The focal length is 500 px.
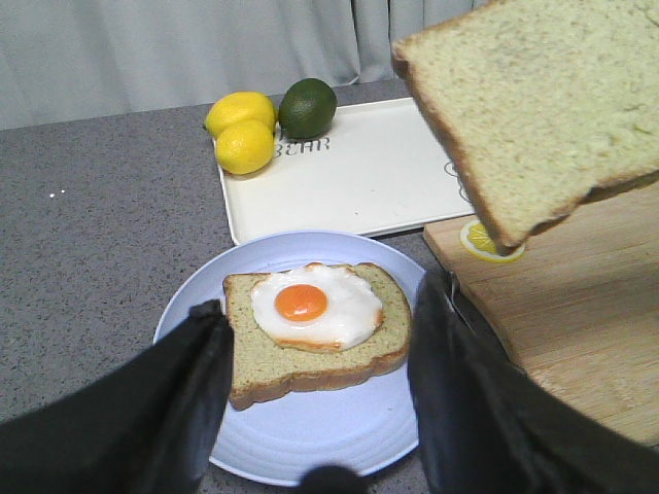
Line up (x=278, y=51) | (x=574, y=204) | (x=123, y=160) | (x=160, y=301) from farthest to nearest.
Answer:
(x=278, y=51)
(x=123, y=160)
(x=160, y=301)
(x=574, y=204)

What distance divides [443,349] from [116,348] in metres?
0.364

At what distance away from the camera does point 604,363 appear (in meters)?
0.364

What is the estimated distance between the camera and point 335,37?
0.733m

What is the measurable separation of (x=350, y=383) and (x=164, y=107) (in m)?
0.525

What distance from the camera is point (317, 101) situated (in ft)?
2.015

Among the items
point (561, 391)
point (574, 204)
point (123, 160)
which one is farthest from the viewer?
point (123, 160)

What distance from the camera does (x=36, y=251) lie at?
49.1 cm

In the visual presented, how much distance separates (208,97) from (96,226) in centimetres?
29.4

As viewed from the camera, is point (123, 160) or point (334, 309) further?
point (123, 160)

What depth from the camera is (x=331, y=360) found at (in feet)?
1.175

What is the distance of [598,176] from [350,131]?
0.472 m

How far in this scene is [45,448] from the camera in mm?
63

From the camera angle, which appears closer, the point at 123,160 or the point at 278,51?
the point at 123,160

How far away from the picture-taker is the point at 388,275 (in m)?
0.423

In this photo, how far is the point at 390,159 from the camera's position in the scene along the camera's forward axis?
1.998ft

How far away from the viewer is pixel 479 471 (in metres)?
0.082

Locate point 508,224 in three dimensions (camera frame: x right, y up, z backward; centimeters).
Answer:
(7.4, 0.0, -21.1)

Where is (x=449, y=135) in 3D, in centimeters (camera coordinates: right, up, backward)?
(5.4, 4.0, -23.1)

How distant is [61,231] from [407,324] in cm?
36.3

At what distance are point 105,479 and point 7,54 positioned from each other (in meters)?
0.709

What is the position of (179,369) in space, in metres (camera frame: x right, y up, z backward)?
(-0.026, -0.025, -0.087)

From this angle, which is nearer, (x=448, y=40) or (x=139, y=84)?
(x=448, y=40)
